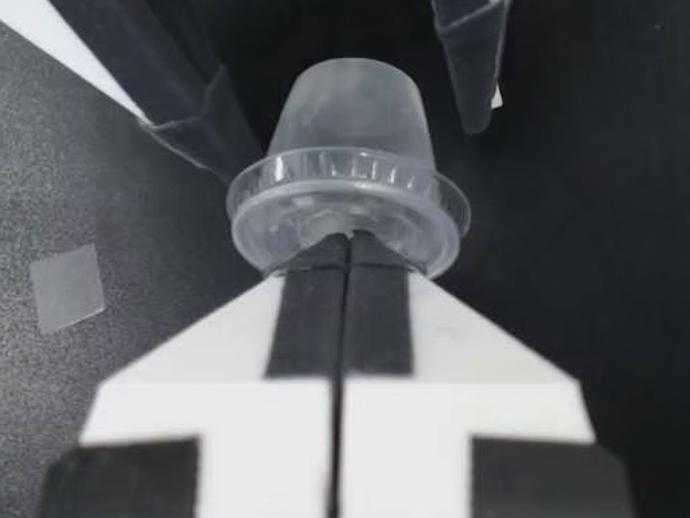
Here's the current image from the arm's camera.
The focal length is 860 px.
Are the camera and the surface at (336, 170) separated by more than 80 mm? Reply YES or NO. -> YES
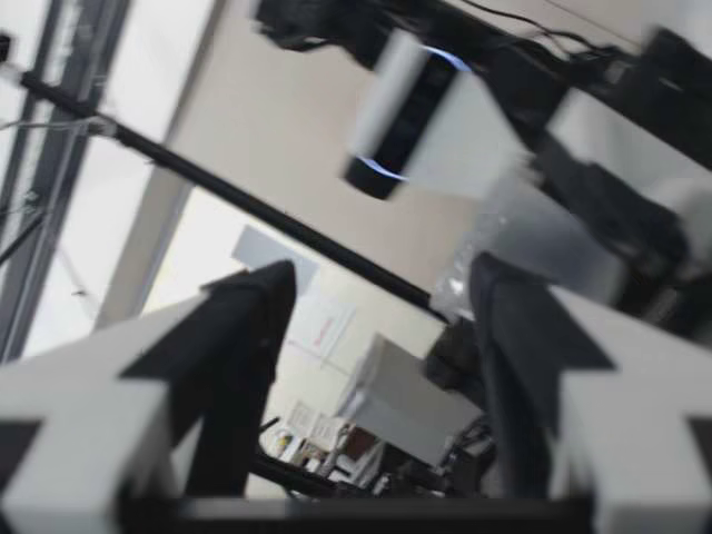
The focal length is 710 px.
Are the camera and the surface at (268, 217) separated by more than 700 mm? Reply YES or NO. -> YES
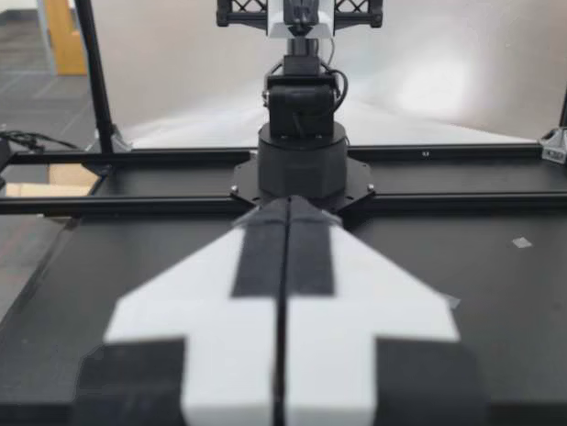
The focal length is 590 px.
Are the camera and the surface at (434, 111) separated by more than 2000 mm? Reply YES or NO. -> NO
